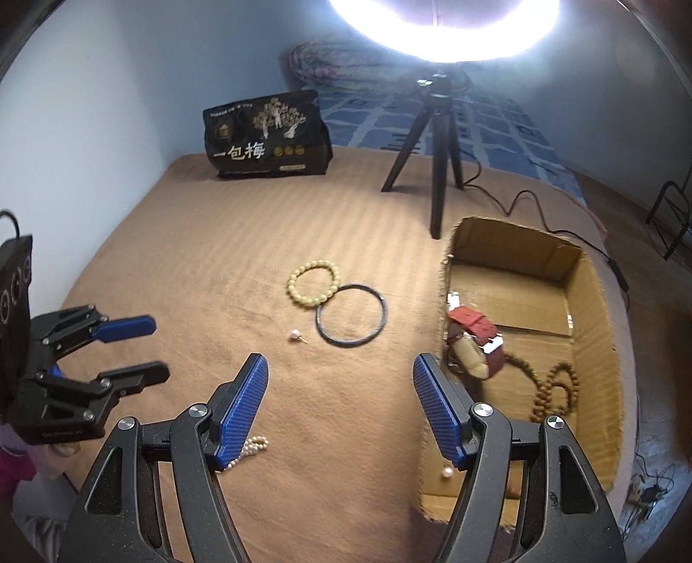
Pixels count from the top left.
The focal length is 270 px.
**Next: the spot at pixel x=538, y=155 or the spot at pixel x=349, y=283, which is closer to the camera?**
the spot at pixel x=349, y=283

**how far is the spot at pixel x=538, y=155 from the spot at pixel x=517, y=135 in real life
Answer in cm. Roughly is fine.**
14 cm

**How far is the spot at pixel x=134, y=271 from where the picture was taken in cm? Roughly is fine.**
35 cm

